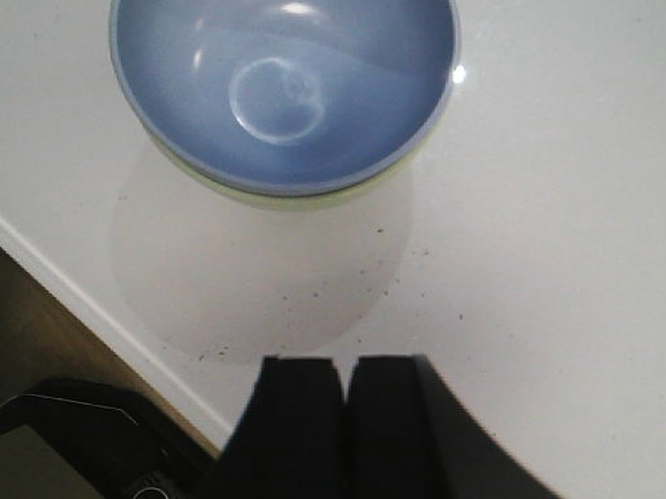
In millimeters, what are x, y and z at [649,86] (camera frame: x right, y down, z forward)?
(159, -82, 329)

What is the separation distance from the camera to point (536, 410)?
284 millimetres

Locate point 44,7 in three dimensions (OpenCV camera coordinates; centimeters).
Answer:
(-15.0, -12.6, 34.0)

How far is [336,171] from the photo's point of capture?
0.287 m

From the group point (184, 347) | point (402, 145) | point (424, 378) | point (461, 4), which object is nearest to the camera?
point (424, 378)

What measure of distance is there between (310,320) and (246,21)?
0.474ft

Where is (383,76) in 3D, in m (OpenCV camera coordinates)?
(0.023, -0.080, 0.301)

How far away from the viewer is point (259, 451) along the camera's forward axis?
88 mm

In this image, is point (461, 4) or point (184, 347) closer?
point (184, 347)

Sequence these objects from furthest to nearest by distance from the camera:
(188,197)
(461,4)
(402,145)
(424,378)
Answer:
(461,4)
(188,197)
(402,145)
(424,378)

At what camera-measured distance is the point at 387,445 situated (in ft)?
0.304

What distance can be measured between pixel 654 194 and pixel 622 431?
0.368 feet

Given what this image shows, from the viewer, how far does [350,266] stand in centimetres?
30.2

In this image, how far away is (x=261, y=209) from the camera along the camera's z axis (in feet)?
1.015

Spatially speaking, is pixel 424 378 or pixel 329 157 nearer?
pixel 424 378

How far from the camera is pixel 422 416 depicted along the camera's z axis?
0.320 feet

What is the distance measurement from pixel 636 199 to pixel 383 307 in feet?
0.431

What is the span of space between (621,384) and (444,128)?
14.2 centimetres

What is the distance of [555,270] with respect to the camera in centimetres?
30.2

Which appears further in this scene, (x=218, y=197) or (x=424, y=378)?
(x=218, y=197)

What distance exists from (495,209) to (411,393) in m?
0.220

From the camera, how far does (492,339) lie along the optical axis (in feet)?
0.960
